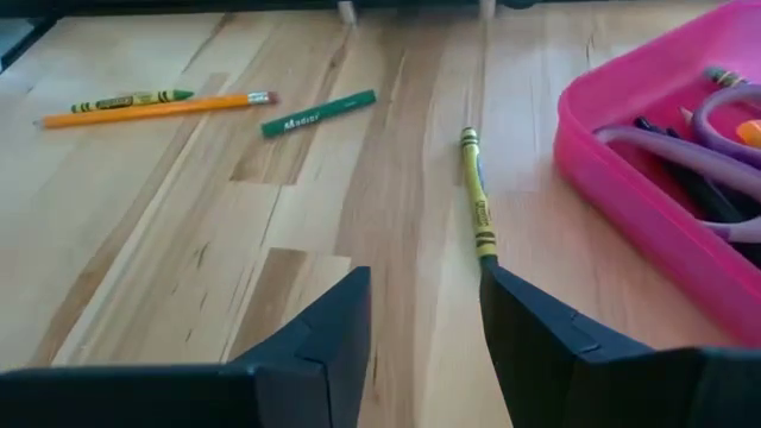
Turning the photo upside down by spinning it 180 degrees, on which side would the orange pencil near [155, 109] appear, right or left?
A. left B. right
B.
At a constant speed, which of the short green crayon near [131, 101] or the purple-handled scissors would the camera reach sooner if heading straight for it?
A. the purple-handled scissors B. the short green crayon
A.
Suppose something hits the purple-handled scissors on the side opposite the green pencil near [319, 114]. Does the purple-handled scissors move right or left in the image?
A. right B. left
B.
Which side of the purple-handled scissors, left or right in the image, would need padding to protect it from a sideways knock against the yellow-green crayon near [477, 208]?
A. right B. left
B.
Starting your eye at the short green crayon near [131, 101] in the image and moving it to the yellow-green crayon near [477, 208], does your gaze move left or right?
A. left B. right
B.
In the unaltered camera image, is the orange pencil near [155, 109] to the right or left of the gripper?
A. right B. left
B.
